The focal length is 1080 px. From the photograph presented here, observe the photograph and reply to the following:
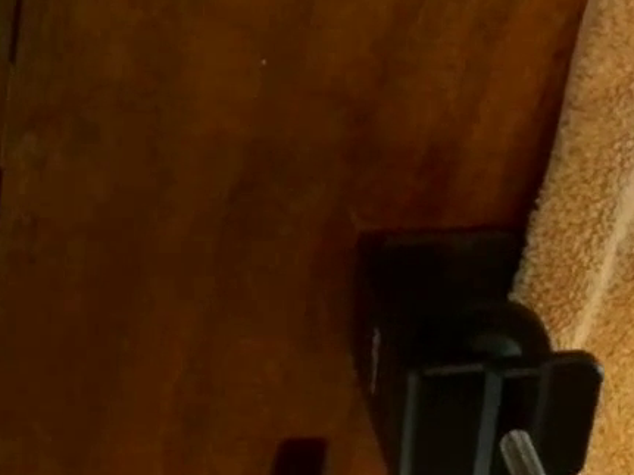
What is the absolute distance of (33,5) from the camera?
27.7cm

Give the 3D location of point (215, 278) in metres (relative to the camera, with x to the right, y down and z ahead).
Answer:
(-0.030, 0.013, 0.325)

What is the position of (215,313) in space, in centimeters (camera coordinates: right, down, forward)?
(-3.0, 2.4, 33.1)

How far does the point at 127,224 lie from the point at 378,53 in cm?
8.5

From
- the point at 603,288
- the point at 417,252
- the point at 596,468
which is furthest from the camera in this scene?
the point at 596,468

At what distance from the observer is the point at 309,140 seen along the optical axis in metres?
0.307

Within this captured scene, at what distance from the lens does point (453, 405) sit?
26.8 centimetres

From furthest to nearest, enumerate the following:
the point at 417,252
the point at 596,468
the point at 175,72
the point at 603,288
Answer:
the point at 596,468 > the point at 603,288 > the point at 417,252 > the point at 175,72

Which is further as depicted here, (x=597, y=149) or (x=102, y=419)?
(x=102, y=419)

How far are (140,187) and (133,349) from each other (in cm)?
5.5

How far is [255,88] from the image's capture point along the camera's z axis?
29.7cm

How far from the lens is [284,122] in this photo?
0.303 m

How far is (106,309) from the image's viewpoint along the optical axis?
324mm

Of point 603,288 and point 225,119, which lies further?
point 603,288

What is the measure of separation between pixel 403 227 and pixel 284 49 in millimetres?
67

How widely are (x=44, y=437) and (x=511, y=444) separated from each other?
0.155 metres

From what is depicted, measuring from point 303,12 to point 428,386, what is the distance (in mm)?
102

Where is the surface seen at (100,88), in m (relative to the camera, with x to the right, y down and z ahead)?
(-0.055, -0.038, 0.291)

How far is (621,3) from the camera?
0.292 meters

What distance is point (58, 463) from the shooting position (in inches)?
13.84

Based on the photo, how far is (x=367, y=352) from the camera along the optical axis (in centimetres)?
31.2

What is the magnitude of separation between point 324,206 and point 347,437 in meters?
0.091
